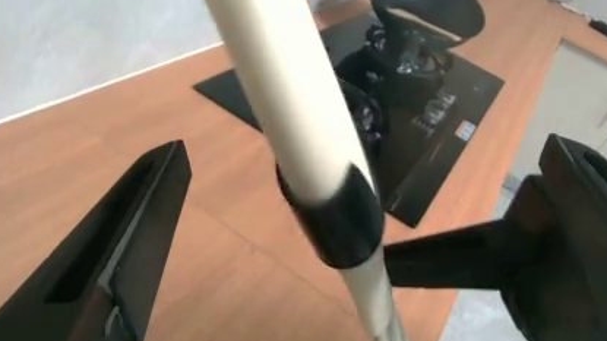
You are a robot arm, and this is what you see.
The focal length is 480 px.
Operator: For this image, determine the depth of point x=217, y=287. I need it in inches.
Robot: 20.4 inches
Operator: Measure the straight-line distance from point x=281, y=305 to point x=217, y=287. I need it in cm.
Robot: 7.3 centimeters
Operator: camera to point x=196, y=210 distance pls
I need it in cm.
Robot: 59.0 centimeters
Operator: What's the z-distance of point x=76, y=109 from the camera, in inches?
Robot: 25.3 inches
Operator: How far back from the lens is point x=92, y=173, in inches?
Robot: 22.7 inches
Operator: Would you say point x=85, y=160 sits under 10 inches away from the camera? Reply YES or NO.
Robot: NO
